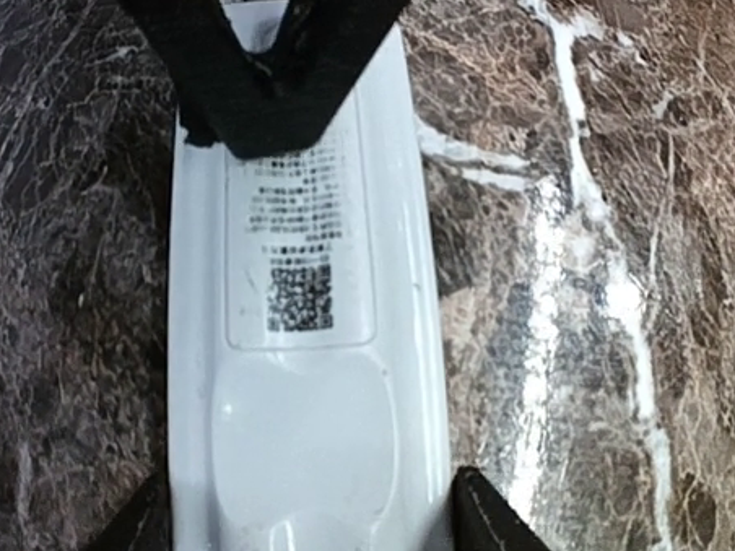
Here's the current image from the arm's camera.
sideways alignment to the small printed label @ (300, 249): Left: 3 mm
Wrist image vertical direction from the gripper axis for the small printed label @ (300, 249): Up
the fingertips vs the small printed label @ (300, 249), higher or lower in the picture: Lower
